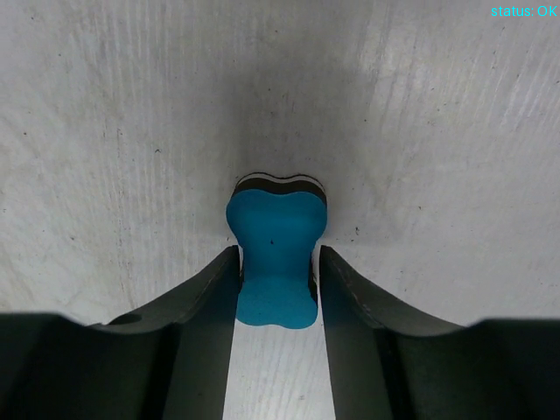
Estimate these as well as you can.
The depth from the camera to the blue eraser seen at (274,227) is 13.3 centimetres.
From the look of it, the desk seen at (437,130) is 13.0 centimetres from the camera.
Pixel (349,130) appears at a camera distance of 13.3 centimetres.
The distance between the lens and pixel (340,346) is 8.9 centimetres.
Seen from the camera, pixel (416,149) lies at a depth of 13.4 centimetres.
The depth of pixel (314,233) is 13.4 centimetres.
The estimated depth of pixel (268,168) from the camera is 14.3 centimetres.
